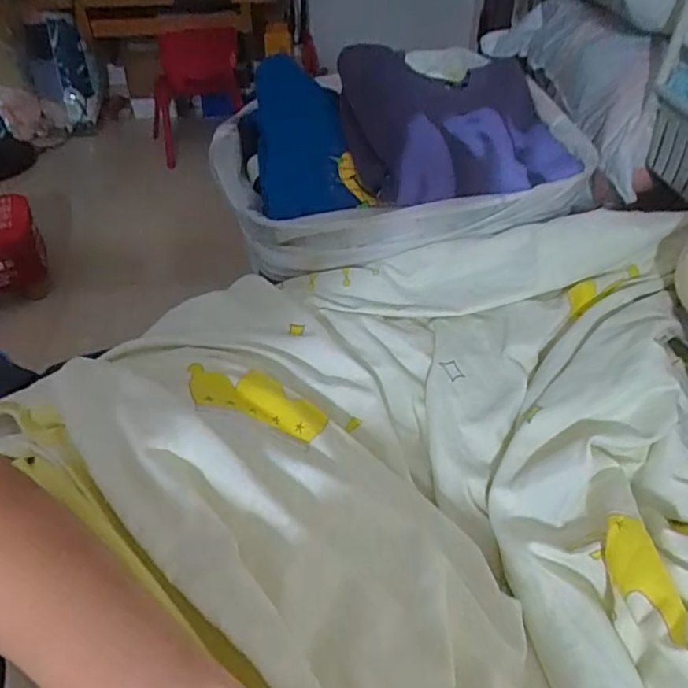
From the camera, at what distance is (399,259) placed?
0.708 meters

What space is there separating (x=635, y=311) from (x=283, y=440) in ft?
1.355

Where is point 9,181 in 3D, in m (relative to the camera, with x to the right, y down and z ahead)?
(-1.429, -0.694, 2.454)

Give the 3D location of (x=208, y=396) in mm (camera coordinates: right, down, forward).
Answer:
(-107, 41, 455)

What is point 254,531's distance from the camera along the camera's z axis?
34.1 cm

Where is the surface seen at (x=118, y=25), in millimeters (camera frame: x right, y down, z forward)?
(-907, -1281, 2314)

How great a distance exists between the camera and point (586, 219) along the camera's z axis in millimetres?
676

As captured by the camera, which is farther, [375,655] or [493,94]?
[493,94]

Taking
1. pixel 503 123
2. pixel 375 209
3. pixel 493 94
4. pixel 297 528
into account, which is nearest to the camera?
pixel 297 528

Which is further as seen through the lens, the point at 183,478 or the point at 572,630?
the point at 572,630

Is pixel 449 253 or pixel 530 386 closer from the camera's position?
pixel 530 386

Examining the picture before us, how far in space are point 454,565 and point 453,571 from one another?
10 mm

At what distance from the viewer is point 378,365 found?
59.7 centimetres

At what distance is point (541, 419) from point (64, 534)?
0.421 metres

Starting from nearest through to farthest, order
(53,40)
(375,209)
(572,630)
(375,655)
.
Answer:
(375,655) → (572,630) → (375,209) → (53,40)

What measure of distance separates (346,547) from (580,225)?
0.496m

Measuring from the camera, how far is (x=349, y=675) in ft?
0.969

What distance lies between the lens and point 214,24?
2101 millimetres

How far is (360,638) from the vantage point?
31.4cm

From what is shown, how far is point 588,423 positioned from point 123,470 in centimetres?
40.4

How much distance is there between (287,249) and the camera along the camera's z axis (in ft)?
2.327

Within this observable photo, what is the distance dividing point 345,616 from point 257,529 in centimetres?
7.0

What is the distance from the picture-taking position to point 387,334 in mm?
632
